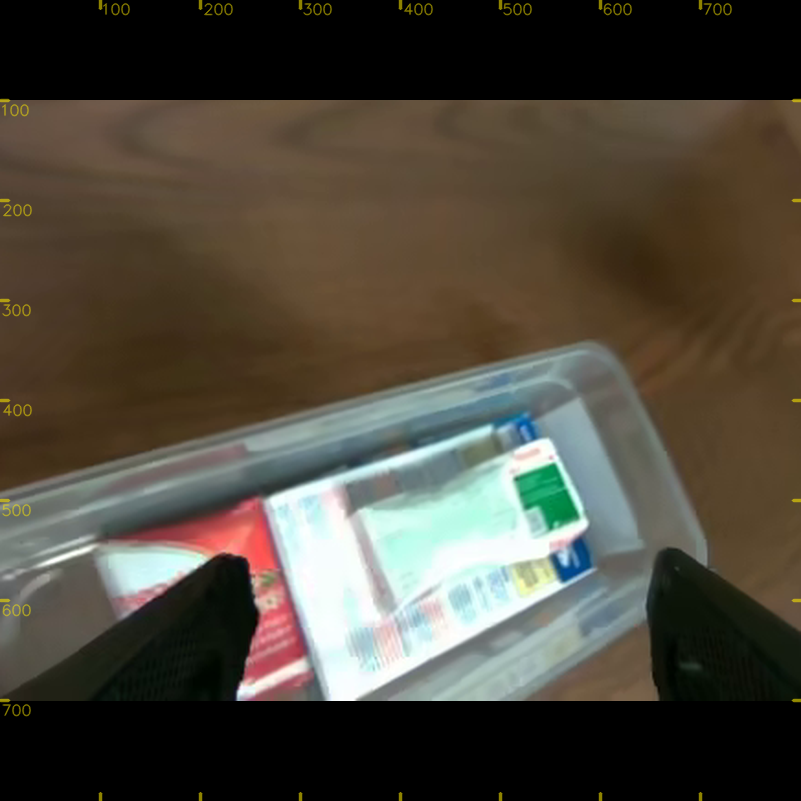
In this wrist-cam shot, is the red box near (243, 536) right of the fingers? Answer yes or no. no
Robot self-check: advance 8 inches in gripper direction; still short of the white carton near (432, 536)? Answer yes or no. no
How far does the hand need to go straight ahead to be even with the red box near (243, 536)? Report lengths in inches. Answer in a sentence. I'd say 5.4 inches.
